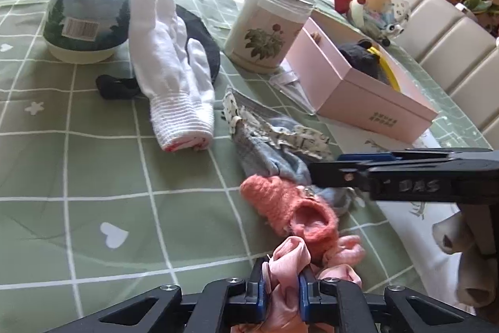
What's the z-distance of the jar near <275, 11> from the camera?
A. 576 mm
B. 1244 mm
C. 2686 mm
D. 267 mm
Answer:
D. 267 mm
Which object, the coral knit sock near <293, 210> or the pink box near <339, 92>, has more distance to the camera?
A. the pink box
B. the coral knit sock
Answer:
A. the pink box
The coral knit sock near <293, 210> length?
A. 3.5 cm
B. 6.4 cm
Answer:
B. 6.4 cm
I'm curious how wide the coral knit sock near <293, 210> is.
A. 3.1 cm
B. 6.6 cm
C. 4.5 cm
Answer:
A. 3.1 cm
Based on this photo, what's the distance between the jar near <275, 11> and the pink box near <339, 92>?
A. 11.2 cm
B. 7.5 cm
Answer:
A. 11.2 cm
